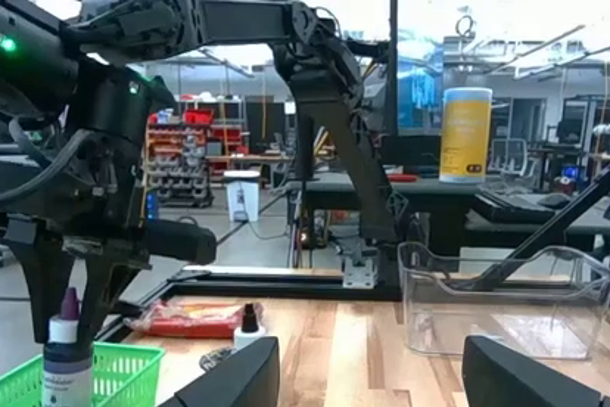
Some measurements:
Is the basket seen at (19, 406) at a distance of less than 100 cm from the tips of the gripper fingers? True or false?
Answer:
True
